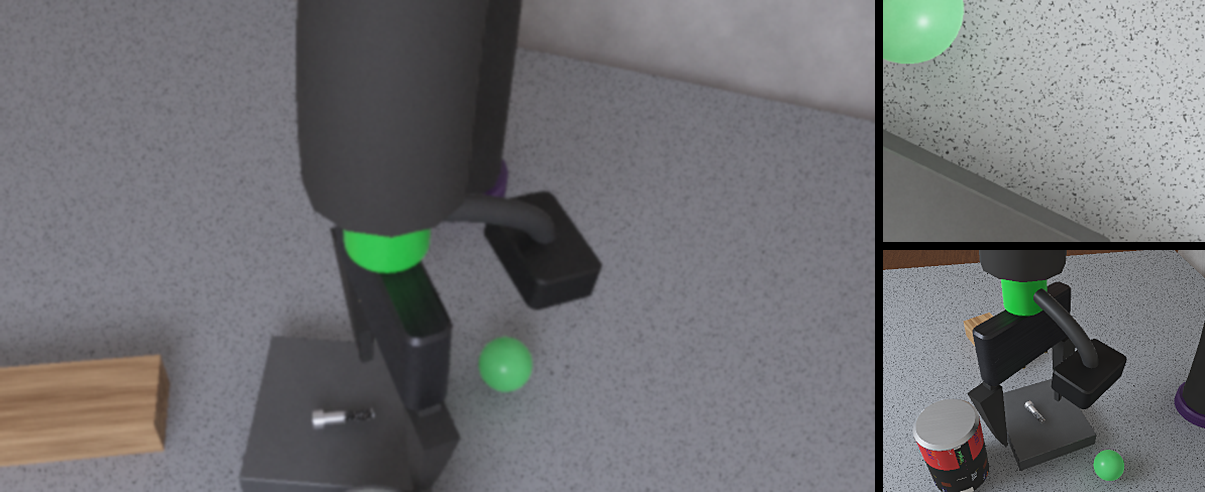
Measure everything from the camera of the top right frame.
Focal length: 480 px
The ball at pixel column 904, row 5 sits 5.8 inches from the camera.
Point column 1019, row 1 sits 7.4 inches from the camera.
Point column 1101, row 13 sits 7.4 inches from the camera.
